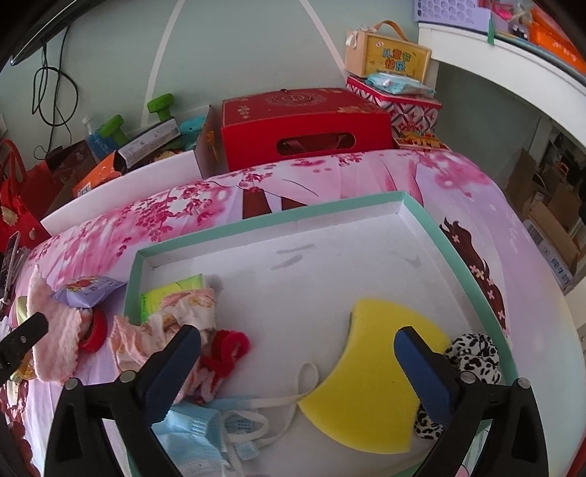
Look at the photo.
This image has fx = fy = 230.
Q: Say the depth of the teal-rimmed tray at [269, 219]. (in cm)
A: 21.8 cm.
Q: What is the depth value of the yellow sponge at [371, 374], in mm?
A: 116 mm.
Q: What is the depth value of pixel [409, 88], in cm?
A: 40.6 cm.
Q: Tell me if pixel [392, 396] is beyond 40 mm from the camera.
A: Yes.
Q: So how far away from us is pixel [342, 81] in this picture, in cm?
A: 55.3 cm.
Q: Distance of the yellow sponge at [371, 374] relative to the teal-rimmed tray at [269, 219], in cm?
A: 15.8 cm.
